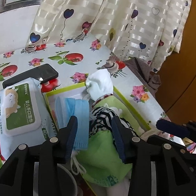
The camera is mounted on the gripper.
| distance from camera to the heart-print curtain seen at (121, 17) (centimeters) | 41.8 |
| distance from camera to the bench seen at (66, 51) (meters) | 0.416 |
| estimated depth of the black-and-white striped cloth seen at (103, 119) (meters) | 0.184 |
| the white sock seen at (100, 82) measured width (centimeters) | 5.9 |
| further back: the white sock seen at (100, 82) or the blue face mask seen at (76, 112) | white sock |
